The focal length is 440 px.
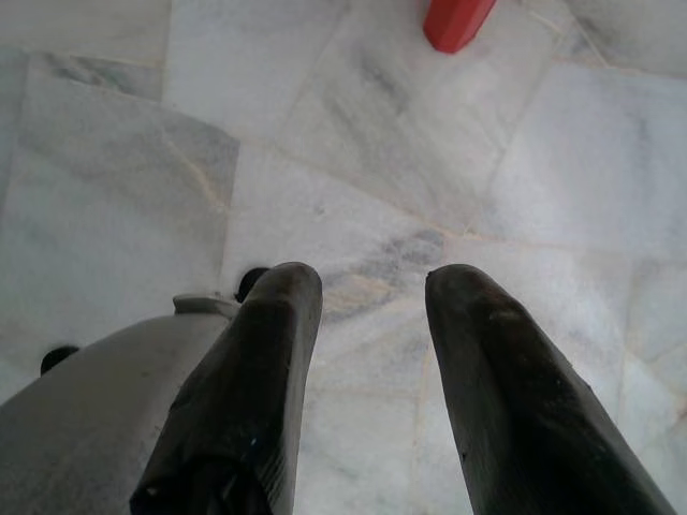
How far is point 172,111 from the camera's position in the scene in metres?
0.637

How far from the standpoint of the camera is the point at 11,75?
0.630 m

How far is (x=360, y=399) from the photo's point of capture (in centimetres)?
64.9

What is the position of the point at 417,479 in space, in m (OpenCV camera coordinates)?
(0.114, 0.347, 0.656)

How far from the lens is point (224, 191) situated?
25.12 inches

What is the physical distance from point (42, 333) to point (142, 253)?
18.4 cm

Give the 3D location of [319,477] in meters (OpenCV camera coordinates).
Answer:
(-0.035, 0.340, 0.646)

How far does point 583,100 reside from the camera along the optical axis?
0.675 metres

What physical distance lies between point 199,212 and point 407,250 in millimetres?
315

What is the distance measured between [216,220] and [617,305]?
639 millimetres

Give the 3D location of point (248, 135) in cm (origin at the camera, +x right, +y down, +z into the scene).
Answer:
(-14.0, -17.4, 64.1)

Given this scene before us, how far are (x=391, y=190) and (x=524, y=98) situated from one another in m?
0.256

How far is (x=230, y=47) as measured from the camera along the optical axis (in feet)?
2.111

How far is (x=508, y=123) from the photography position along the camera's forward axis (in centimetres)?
66.6

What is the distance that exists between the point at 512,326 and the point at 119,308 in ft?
2.190

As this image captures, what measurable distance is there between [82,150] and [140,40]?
0.185 metres

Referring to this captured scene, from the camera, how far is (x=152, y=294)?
2.072 ft

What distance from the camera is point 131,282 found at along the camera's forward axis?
2.069ft
